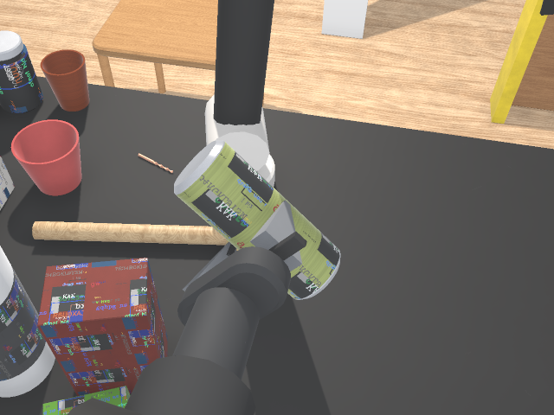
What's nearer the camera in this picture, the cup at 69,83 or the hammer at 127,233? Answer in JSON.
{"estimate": "hammer"}
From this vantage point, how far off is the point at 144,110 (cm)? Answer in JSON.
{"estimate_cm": 98.1}
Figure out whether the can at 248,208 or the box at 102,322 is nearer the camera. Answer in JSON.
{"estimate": "can"}
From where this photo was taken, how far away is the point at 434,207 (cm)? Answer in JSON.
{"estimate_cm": 85.2}
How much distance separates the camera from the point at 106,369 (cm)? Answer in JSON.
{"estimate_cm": 61.5}
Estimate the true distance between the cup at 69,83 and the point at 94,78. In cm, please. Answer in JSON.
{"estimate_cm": 147.4}
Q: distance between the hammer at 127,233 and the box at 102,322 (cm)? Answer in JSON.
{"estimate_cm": 25.1}
